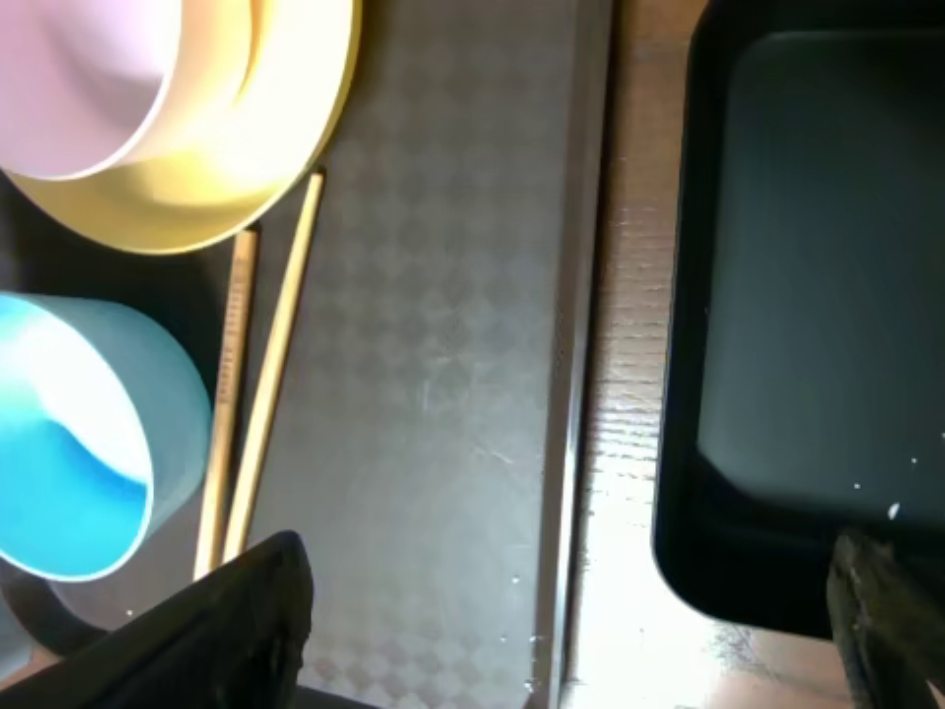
The sideways and vertical offset from the gripper's axis to the round yellow plate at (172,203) is 155 mm to the left and 20 mm up.
For alignment with the light blue bowl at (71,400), the direction of travel is left.
Straight-line range from the fingertips to the black tray at (920,130): 174 mm.
Counting only the direction the gripper points, the light blue bowl is ahead of the jaw tips by 185 mm.
